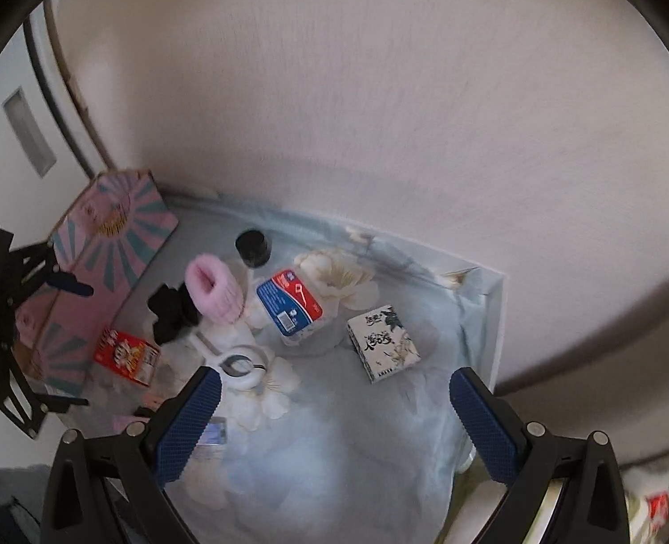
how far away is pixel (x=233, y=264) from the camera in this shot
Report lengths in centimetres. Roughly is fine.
It's about 31 cm away.
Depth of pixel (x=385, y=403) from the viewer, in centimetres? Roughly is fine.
The camera is 23 cm from pixel (x=385, y=403).
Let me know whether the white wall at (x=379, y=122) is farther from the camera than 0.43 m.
no
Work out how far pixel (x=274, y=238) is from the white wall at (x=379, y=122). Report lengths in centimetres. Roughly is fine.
approx 19 cm
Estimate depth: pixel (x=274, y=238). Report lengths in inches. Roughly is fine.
The depth is 13 in.
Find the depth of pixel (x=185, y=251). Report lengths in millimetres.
That's 324 mm.
